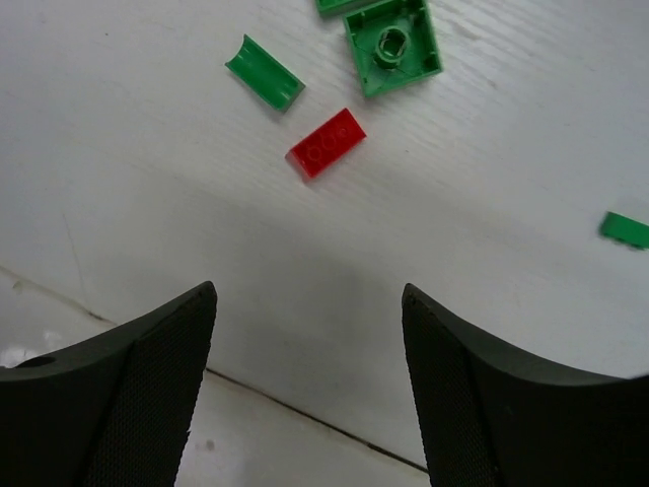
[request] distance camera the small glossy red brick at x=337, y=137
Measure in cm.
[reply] I'd estimate 17.6 cm.
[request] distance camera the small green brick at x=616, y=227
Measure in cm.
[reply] I'd estimate 18.4 cm.
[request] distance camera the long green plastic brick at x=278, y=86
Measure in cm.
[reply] I'd estimate 17.0 cm.
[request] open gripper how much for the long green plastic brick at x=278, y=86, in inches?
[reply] Looks like 0.6 in.
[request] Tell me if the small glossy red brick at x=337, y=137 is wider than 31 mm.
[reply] nope
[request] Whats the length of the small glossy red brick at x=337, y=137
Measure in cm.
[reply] I'd say 3.1 cm.
